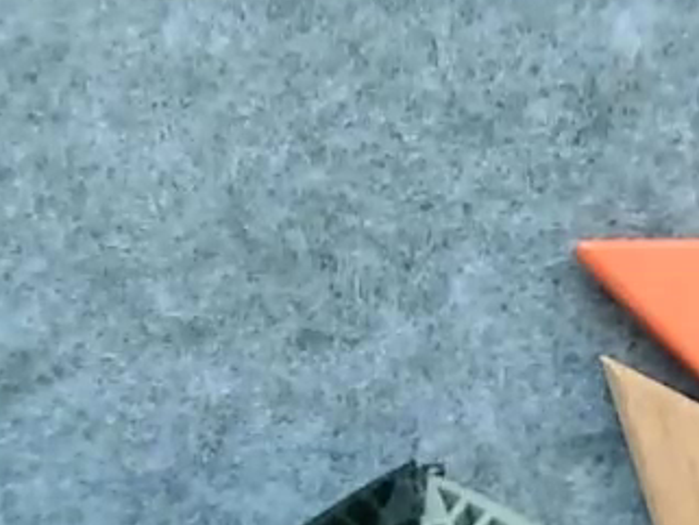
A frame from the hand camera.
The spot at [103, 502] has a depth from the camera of 14 centimeters.
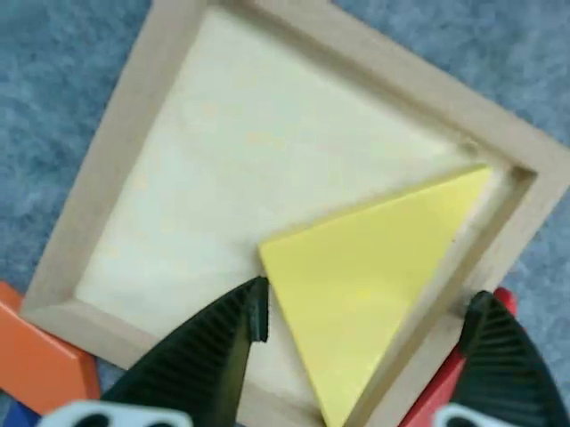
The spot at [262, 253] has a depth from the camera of 12 centimeters.
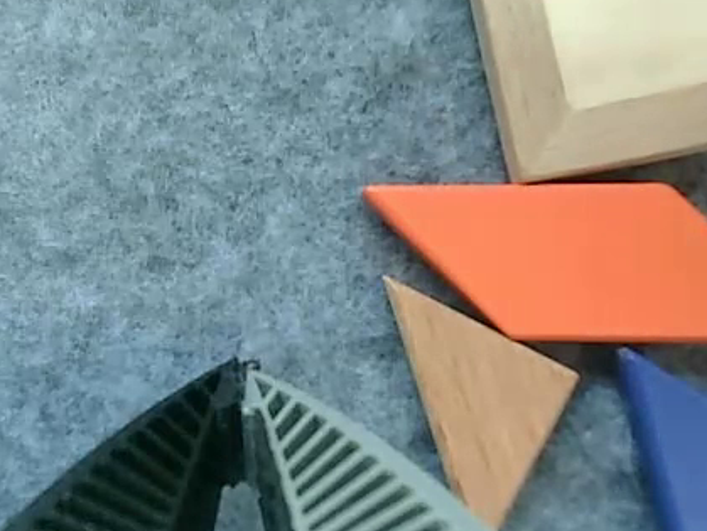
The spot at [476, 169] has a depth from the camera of 13 centimeters.
